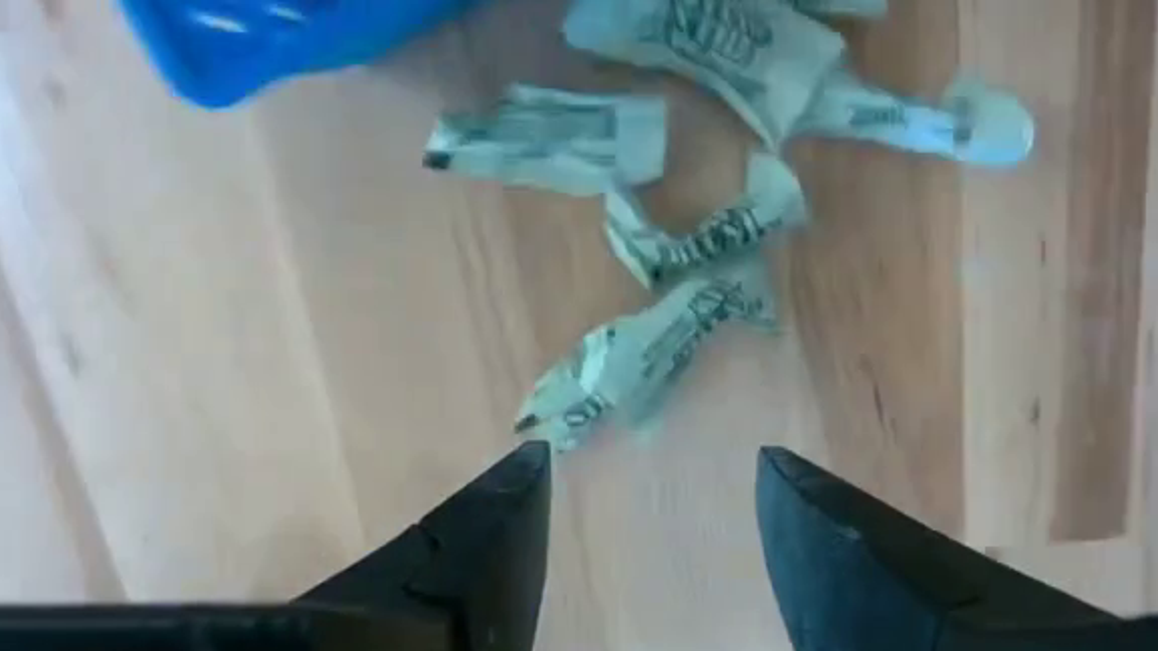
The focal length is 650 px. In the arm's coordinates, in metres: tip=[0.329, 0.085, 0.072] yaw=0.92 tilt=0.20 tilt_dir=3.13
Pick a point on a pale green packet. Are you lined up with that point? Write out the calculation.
Pale green packet: pixel (628, 362)
Going straight down, the gripper lands at: (672, 389)
Error right in the picture ≈ -0.011 m
Error up in the picture ≈ 0.009 m
Picture right, in the arm's axes = (cos(yaw), sin(yaw)) = (cos(0.92), sin(0.92)) = (0.606, 0.796)
Picture up, in the arm's axes = (-sin(yaw), cos(yaw)) = (-0.796, 0.606)
Move = error right × picture right + error up × picture up = -0.011 × (0.606, 0.796) + 0.009 × (-0.796, 0.606) = (-0.014, -0.003) m
Goal = tip + move = (0.329, 0.085) + (-0.014, -0.003) = (0.315, 0.082) m
Distance to move = √((-0.014)² + (-0.003)²) = 0.014 m
Lined up (within 0.02 m)? 0.014 < 0.02, so yes
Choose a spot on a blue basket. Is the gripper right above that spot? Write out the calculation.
Blue basket: pixel (226, 43)
Going straight down, the gripper lands at: (672, 389)
Error right in the picture ≈ -0.082 m
Error up in the picture ≈ 0.077 m
Picture right, in the arm's axes = (cos(yaw), sin(yaw)) = (cos(0.92), sin(0.92)) = (0.606, 0.796)
Picture up, in the arm's axes = (-sin(yaw), cos(yaw)) = (-0.796, 0.606)
Move = error right × picture right + error up × picture up = -0.082 × (0.606, 0.796) + 0.077 × (-0.796, 0.606) = (-0.111, -0.019) m
Goal = tip + move = (0.329, 0.085) + (-0.111, -0.019) = (0.218, 0.066) m
Distance to move = √((-0.111)² + (-0.019)²) = 0.113 m
Lined up (within 0.02 m)? 0.113 ≥ 0.02, so no
